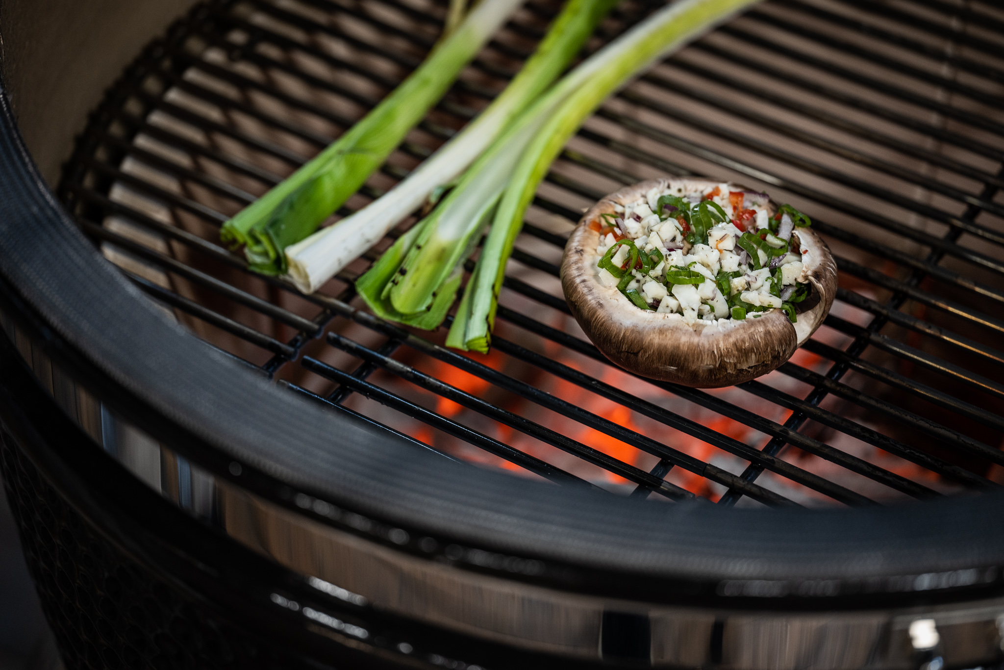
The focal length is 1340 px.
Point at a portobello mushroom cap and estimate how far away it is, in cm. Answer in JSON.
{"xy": [670, 329], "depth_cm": 50.1}
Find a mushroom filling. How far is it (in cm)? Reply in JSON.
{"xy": [705, 254], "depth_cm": 51.8}
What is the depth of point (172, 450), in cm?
39.9
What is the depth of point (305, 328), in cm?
54.8
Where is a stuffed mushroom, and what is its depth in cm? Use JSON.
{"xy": [696, 281], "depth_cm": 50.7}
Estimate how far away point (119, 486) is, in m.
0.43
